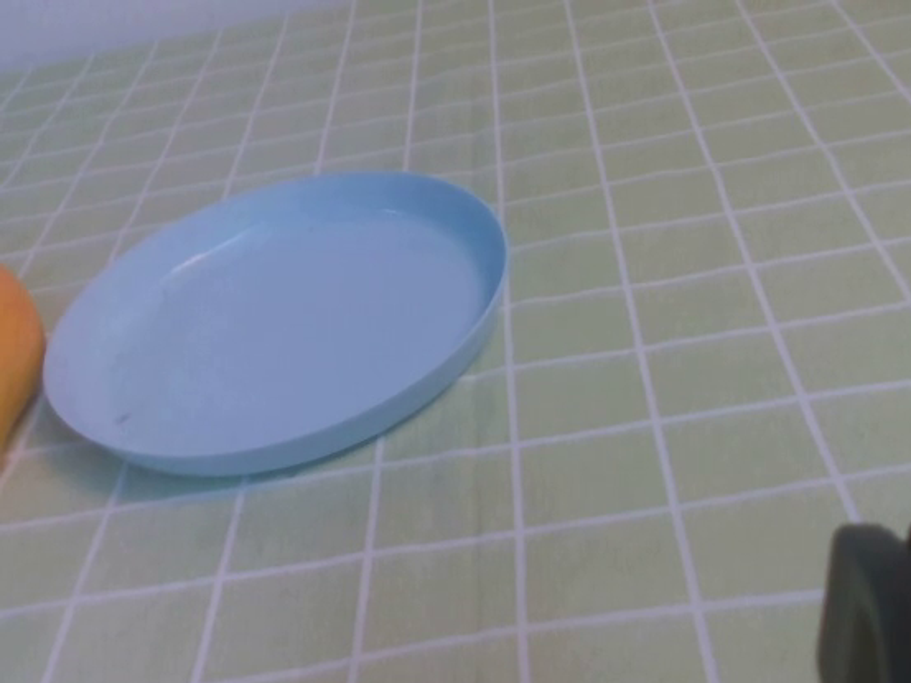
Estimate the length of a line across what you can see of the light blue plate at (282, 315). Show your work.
Actual span ≈ 18.0 cm
Edges: (50, 403), (507, 251)
Span in the image = √((507 - 50)² + (403 - 251)²) = 482 px
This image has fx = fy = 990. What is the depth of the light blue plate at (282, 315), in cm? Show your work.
Depth = focal length × actual span / span in the image = 990 × 18.0 / 482 = 37.0 cm
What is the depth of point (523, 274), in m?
0.406
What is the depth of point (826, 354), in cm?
34.5
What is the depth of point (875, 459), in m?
0.307
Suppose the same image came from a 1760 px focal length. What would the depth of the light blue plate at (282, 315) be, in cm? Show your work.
Depth = focal length × actual span / span in the image = 1760 × 18.0 / 482 = 65.7 cm
